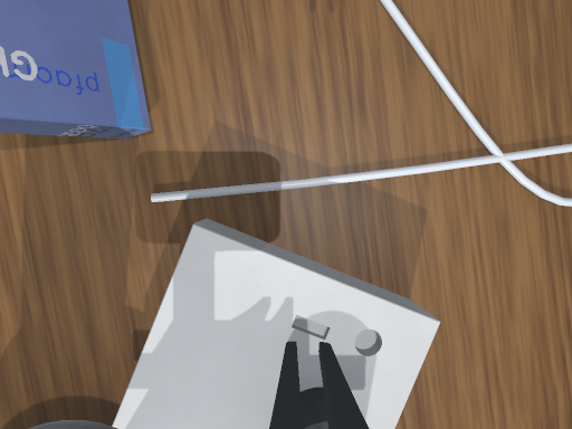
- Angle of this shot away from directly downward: 5 deg
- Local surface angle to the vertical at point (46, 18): 35 deg
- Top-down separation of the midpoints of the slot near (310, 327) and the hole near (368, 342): 1.1 in
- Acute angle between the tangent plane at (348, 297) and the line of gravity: 90 deg
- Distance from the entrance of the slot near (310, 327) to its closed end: 0.2 in
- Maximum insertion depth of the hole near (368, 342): 0.3 in
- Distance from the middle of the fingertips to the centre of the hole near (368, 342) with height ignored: 1.7 in
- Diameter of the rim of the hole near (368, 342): 0.5 in
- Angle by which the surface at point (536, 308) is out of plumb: 90 deg
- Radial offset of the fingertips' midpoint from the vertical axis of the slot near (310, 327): 0.8 in
